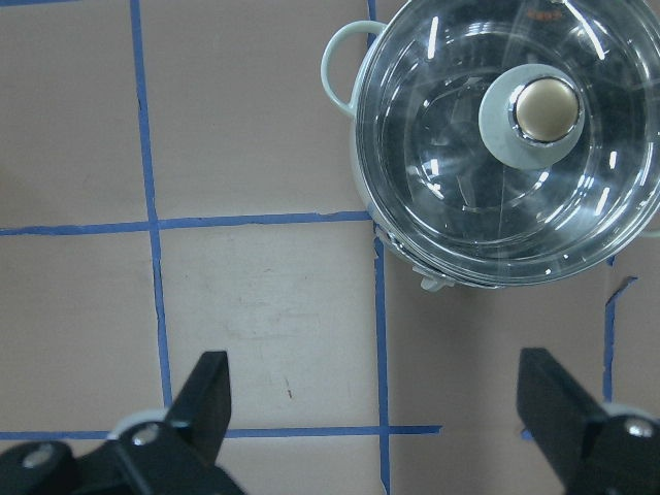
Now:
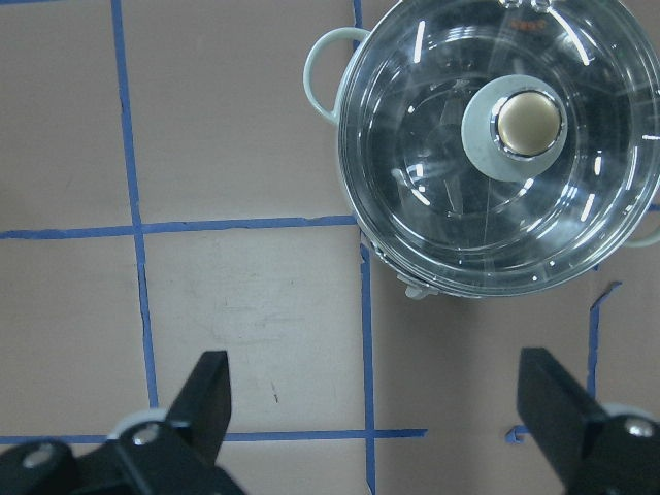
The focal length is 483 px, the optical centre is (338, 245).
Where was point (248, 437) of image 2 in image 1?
[261, 433]
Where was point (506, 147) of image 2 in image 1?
[525, 134]
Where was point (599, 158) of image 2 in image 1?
[615, 148]
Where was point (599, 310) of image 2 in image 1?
[615, 306]
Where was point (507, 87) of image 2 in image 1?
[524, 75]
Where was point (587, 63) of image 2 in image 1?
[601, 56]
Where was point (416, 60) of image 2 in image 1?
[430, 55]
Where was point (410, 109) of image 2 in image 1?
[425, 103]
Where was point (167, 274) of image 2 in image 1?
[182, 270]
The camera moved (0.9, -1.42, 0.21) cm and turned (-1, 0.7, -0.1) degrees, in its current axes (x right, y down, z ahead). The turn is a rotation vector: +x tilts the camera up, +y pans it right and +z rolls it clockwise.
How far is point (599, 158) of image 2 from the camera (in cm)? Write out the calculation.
Same point in image 1: (615, 148)
Lens distortion: small
Without the rotation = (615, 148) rotated by (1, -0.7, 0.1) degrees = (608, 140)
Parallax in y = 140 − 158 = -18 px
Pixels from centre = 140 − 245 = -105 px
Depth = (focal length × move down − pixels from centre × move ahead) ÷ parallax = (483 × (-1.42) − (-105) × 0.21) ÷ (-18) = (-685.86 − (-22.05)) ÷ (-18) = -663.81 ÷ (-18) = 36.9 cm
